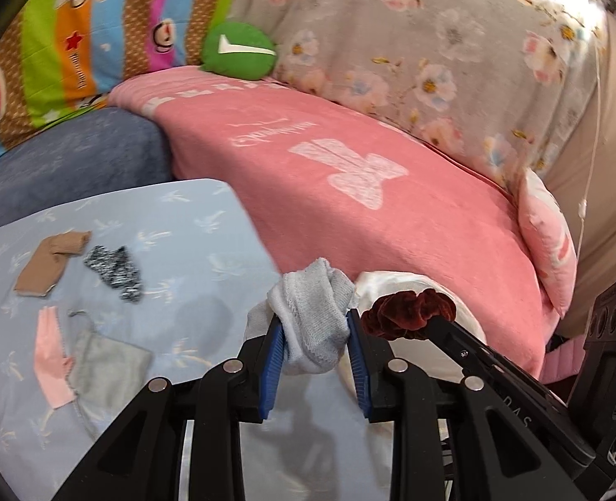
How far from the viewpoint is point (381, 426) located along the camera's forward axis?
21.3 centimetres

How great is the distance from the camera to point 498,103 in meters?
0.590

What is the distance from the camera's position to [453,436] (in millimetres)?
56

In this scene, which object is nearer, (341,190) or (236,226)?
(236,226)

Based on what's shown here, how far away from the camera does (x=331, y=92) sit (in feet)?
3.067

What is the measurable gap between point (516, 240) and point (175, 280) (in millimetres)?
775

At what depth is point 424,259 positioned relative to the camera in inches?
14.84

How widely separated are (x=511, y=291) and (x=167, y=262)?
59.0 centimetres

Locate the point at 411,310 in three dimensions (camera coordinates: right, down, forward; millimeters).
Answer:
(69, 40, 158)

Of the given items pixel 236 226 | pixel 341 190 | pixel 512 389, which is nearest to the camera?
pixel 512 389

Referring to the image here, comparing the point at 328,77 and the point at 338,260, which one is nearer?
the point at 338,260

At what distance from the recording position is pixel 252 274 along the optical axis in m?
0.315

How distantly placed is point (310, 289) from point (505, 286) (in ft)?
1.535

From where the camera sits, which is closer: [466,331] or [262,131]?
[466,331]

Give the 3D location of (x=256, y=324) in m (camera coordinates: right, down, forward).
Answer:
(-0.031, 0.044, 0.145)

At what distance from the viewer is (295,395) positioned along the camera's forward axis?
8.75 inches

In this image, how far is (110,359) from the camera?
183 millimetres

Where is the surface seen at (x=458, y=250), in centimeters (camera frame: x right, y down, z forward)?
(28.1, -0.1, 41.9)

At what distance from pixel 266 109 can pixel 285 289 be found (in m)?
0.698

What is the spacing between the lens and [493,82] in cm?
55.4

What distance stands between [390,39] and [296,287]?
0.996 m

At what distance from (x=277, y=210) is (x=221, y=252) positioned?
17.0 cm

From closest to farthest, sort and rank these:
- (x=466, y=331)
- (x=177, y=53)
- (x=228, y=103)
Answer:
(x=466, y=331) < (x=228, y=103) < (x=177, y=53)
